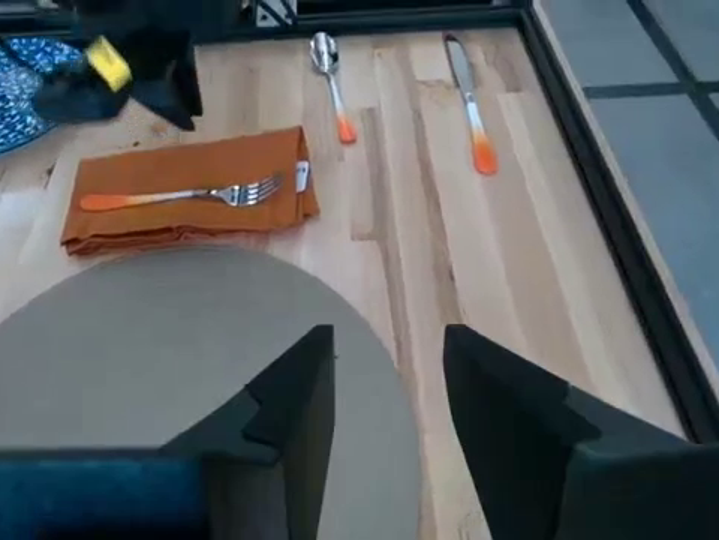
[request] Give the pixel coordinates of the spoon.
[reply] (327, 74)
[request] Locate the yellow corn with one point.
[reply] I can't spot any yellow corn.
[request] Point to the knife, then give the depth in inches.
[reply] (468, 92), 21.7 inches
